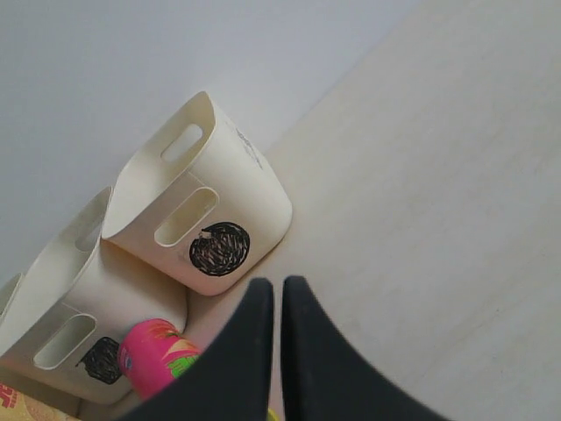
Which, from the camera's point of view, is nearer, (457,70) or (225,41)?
(457,70)

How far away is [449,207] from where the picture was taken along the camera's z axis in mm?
359

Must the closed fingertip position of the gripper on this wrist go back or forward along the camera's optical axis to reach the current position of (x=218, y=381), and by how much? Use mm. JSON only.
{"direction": "back", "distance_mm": 51}

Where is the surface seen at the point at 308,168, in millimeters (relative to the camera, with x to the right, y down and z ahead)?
(40, -30, 568)

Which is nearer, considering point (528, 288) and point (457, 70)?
point (528, 288)

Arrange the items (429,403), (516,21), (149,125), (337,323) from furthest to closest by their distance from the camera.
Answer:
(149,125)
(516,21)
(337,323)
(429,403)

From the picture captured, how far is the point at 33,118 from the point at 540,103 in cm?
59.8

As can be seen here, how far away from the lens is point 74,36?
563mm

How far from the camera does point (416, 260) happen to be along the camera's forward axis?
0.345m

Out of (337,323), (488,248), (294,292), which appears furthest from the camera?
(337,323)

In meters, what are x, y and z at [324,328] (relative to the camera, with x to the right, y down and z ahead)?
(0.009, 0.028, 0.088)

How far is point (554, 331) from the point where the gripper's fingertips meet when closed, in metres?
0.206

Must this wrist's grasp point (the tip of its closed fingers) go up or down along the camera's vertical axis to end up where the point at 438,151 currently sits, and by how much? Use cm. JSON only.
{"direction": "up", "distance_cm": 7.0}

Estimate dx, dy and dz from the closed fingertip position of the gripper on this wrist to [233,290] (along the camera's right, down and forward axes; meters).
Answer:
(-0.052, 0.083, 0.382)

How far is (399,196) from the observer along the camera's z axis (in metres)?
0.408

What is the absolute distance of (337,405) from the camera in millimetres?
63

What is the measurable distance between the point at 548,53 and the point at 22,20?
589 millimetres

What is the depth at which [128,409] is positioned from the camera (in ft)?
1.627

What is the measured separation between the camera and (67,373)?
18.51 inches

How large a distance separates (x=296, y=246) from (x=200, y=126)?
26.7cm

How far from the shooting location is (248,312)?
0.094 metres

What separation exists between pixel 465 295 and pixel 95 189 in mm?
544

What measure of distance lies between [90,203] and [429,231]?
1.616 ft

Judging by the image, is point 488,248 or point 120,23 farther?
point 120,23

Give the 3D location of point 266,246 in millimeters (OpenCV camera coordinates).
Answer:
(-13, 61, 488)

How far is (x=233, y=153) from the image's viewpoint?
45.5 centimetres

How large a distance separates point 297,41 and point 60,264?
0.483 metres
